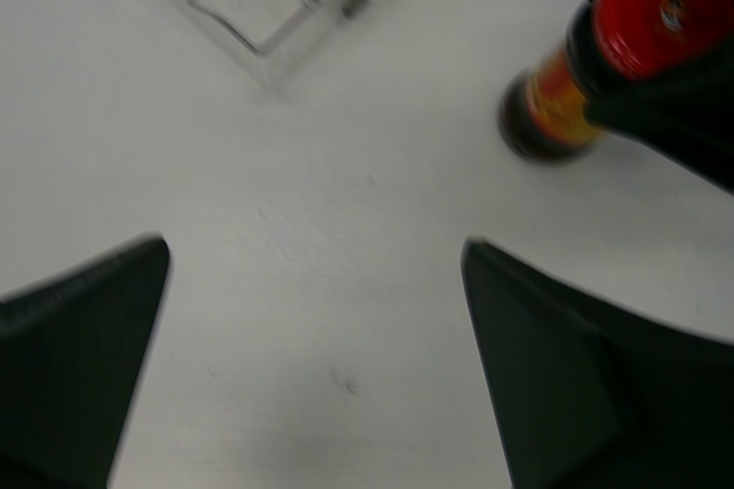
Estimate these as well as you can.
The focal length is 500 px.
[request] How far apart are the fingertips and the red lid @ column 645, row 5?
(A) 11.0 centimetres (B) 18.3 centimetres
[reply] (B) 18.3 centimetres
